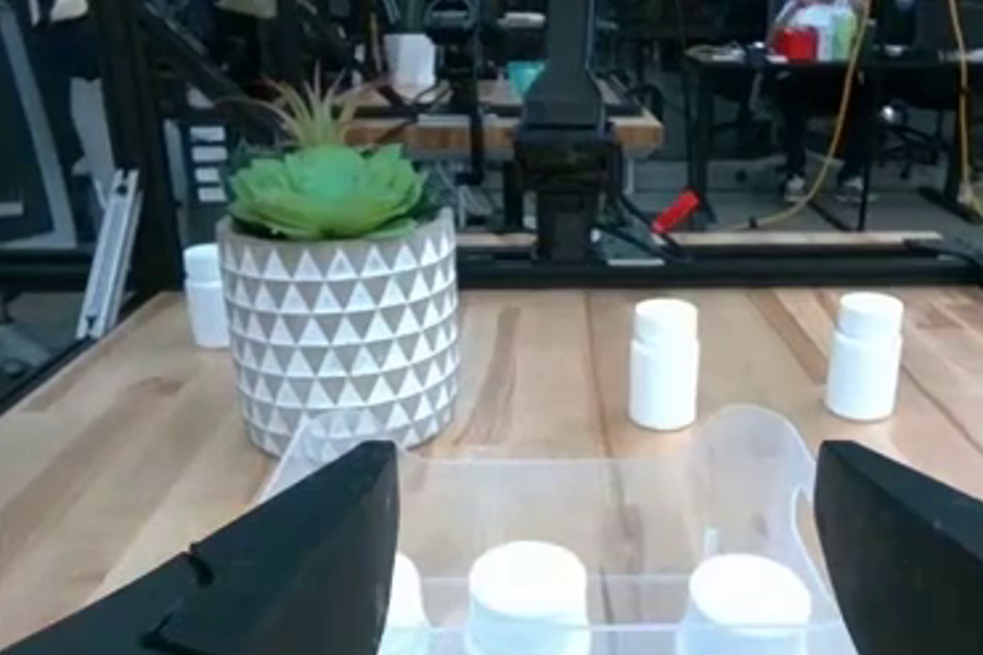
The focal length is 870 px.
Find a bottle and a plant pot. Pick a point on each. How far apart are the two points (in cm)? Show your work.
Bottle: at (666, 316), depth ≈ 50.0 cm
Plant pot: at (343, 306), depth ≈ 43.9 cm
Offset in the image plane ≈ 17.2 cm
Depth offset = 50.0 − 43.9 = 6.1 cm
Straight-line distance = √(offset in the image plane² + depth offset²) = √(17.2² + 6.1²) = 18.2 cm
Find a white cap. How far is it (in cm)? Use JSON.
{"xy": [873, 314], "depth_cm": 50.3}
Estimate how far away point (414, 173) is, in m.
0.463
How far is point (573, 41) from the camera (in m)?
0.692
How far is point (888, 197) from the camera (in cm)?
408.2
